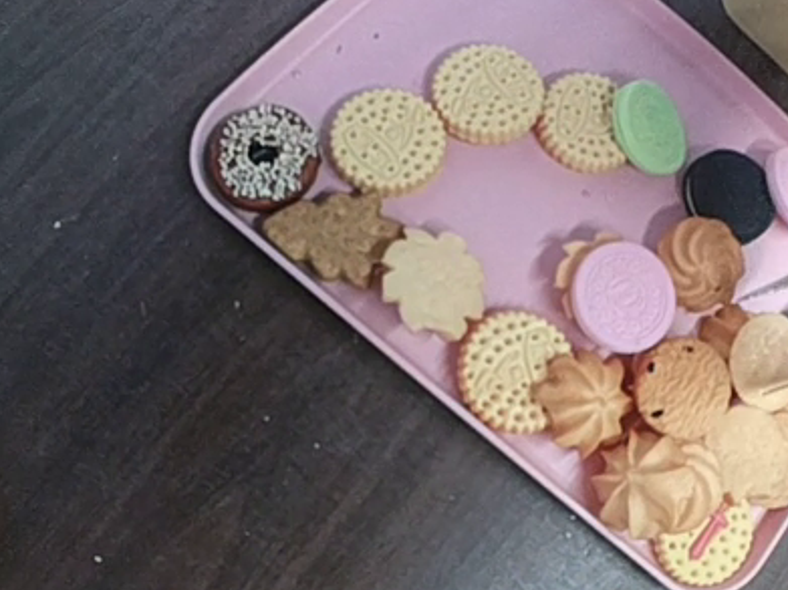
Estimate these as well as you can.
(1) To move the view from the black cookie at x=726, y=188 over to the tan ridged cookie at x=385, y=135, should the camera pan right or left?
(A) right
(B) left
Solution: B
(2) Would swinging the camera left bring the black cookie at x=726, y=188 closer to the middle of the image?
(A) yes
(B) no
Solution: B
